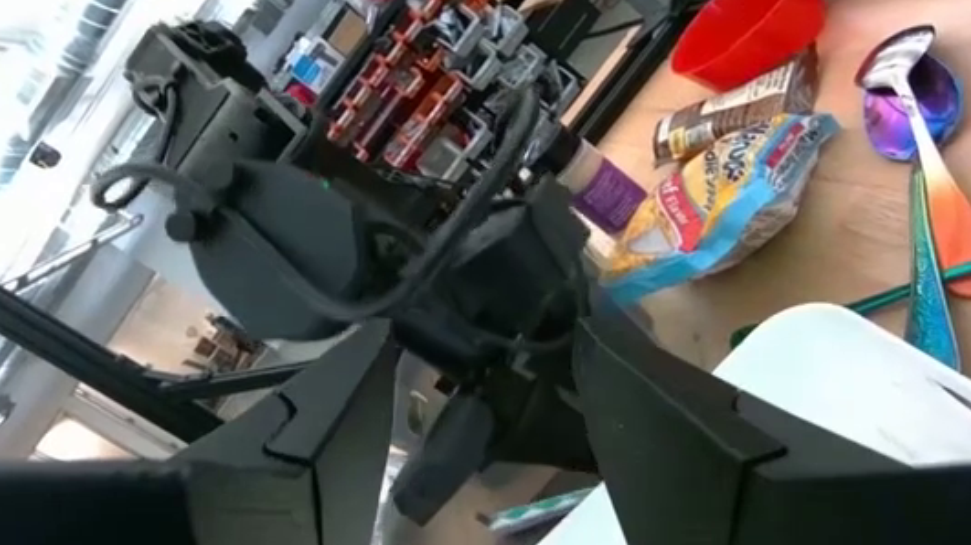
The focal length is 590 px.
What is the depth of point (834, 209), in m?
0.324
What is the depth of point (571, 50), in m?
4.593
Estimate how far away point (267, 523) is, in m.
0.046
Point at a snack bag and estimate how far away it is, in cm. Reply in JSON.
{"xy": [721, 207], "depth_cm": 31.0}
